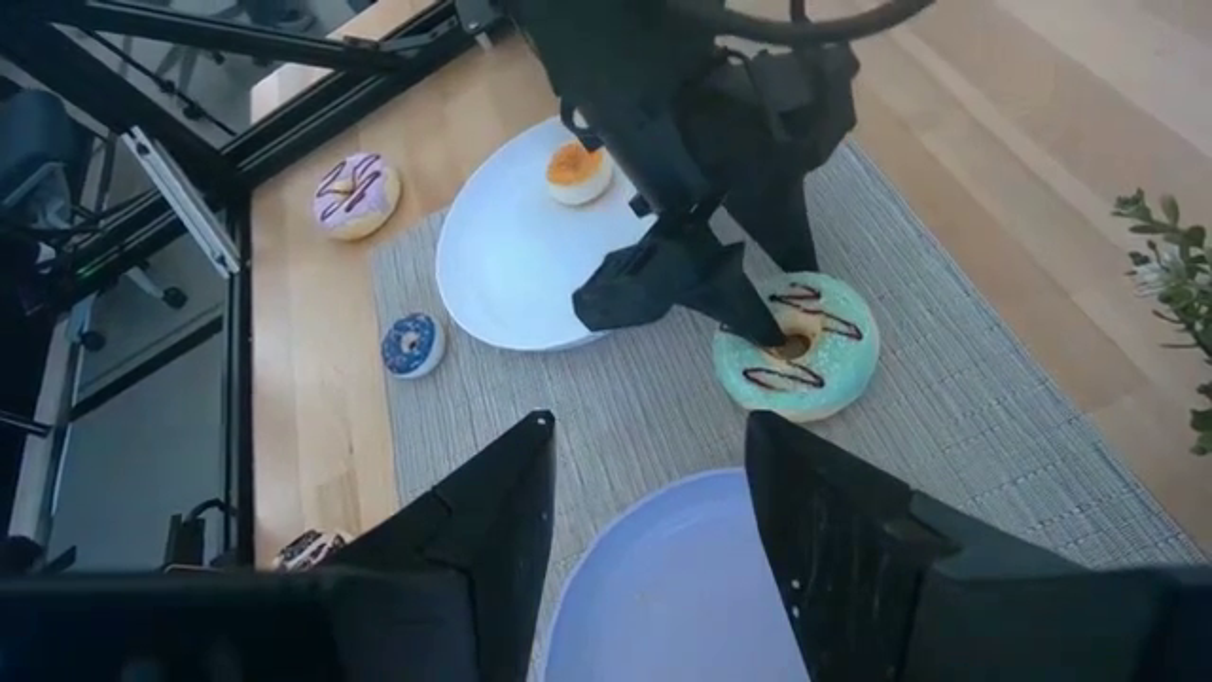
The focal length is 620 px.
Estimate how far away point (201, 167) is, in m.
0.606
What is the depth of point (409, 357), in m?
0.433
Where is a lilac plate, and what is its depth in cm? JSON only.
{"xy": [671, 616], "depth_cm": 30.7}
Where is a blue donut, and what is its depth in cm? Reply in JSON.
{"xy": [413, 347], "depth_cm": 43.6}
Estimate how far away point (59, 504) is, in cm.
193.2
